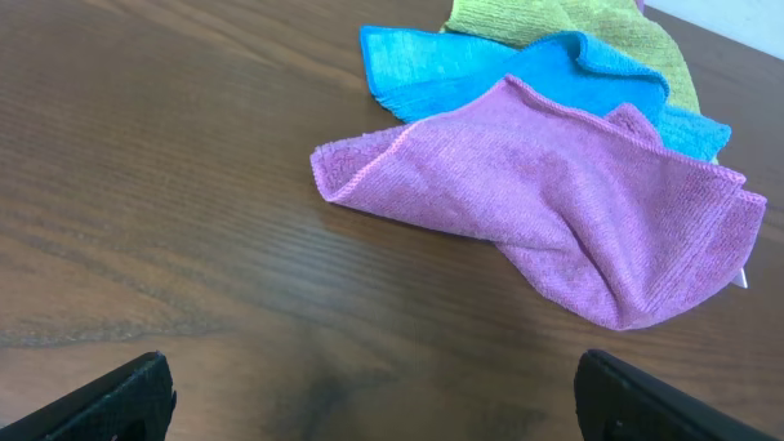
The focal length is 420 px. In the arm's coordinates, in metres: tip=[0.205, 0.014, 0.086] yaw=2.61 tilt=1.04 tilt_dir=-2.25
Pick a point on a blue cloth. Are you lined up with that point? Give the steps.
Blue cloth: at (432, 70)
Spot straight below the gripper: (309, 440)
Gap right in the image ≈ 0.068 m
Gap up in the image ≈ 0.253 m
Image right, in the arm's axes = (cos(yaw), sin(yaw)) = (cos(2.61), sin(2.61)) = (-0.862, 0.507)
Image up, in the arm's axes = (-sin(yaw), cos(yaw)) = (-0.507, -0.862)
Move = gap right × image right + gap up × image up = 0.068 × (-0.862, 0.507) + 0.253 × (-0.507, -0.862) = (-0.187, -0.184) m
Target = tip + move = (0.205, 0.014) + (-0.187, -0.184) = (0.018, -0.170) m
Distance to move = √((-0.187)² + (-0.184)²) = 0.262 m
Lined up (within 0.02 m)? 0.262 ≥ 0.02, so no
